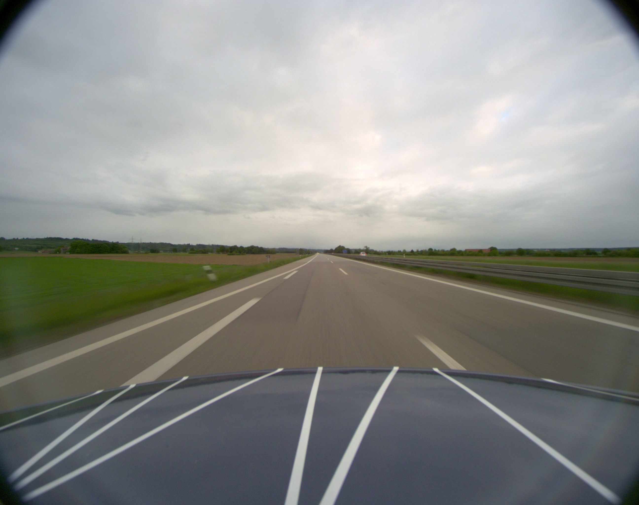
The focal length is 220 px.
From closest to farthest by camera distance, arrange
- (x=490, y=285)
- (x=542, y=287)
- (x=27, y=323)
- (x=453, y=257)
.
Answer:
(x=27, y=323) < (x=542, y=287) < (x=490, y=285) < (x=453, y=257)

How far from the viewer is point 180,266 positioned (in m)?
42.4

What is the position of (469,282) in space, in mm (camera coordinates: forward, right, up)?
(10853, 7189, -1329)

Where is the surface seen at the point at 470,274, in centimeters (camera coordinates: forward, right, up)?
(1066, 710, -94)

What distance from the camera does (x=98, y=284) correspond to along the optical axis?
2087 centimetres

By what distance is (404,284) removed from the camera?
10838 millimetres

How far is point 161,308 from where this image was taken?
737 centimetres

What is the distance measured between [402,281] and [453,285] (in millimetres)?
2449

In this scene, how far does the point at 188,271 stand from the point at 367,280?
96.9 ft

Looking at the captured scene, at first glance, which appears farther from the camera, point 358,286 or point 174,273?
point 174,273

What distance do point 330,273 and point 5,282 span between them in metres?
30.5

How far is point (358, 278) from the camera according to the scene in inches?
539

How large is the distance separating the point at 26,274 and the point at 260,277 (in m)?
34.8

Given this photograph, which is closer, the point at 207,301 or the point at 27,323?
the point at 27,323

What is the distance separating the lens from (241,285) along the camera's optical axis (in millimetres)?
12082

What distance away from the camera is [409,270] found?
724 inches

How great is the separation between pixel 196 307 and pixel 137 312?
5.22 feet

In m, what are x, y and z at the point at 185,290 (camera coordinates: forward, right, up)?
(9.56, -5.77, -1.51)

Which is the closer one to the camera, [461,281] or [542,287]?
[542,287]

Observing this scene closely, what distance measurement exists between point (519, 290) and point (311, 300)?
7.75 meters

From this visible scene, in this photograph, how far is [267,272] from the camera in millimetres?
20320

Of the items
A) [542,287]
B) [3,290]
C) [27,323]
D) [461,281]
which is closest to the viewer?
[27,323]

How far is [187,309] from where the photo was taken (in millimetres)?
7057
